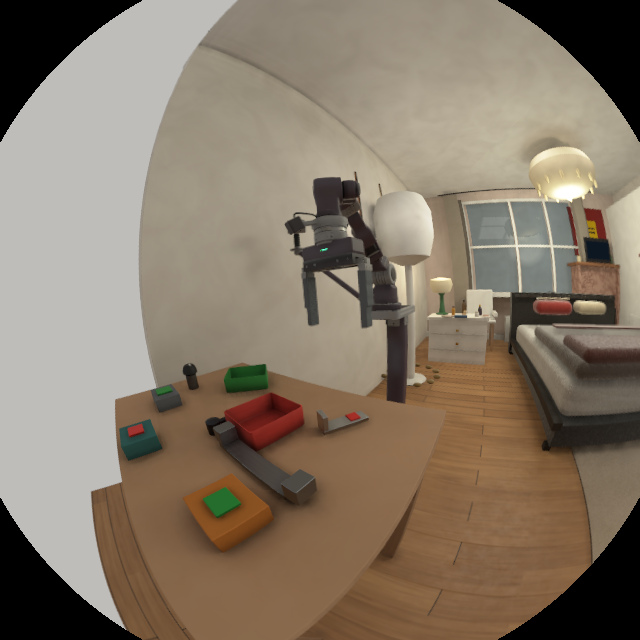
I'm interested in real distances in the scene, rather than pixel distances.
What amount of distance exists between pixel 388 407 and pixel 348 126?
2740 millimetres

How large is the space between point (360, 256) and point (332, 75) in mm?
2072

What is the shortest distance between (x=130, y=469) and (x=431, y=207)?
521.4cm

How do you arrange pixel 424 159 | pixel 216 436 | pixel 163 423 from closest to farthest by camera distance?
pixel 216 436 < pixel 163 423 < pixel 424 159

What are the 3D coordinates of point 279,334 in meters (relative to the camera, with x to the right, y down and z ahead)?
(-0.232, 0.083, 1.248)

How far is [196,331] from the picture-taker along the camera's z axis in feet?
2.841

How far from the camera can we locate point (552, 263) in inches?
92.82

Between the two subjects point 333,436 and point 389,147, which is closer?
point 333,436

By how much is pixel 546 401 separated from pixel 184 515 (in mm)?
2000

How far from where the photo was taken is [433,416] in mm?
419

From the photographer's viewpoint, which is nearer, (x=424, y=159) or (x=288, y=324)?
(x=288, y=324)

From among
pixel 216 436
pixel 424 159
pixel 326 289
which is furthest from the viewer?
pixel 424 159

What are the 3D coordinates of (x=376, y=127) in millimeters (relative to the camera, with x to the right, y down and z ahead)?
(650, -2213, 1793)

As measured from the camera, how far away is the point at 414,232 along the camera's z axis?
1.853 m

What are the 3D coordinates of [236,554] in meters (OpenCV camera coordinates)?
(-0.100, 0.281, 0.141)

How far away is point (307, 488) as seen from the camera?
236 mm

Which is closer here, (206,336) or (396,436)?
(396,436)

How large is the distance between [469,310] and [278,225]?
11.680 ft

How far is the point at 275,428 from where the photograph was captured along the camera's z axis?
0.395 meters

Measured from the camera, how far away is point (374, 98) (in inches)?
51.60

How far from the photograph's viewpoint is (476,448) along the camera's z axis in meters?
1.040

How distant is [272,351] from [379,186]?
2.454 m

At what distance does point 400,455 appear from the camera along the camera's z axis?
1.051 feet
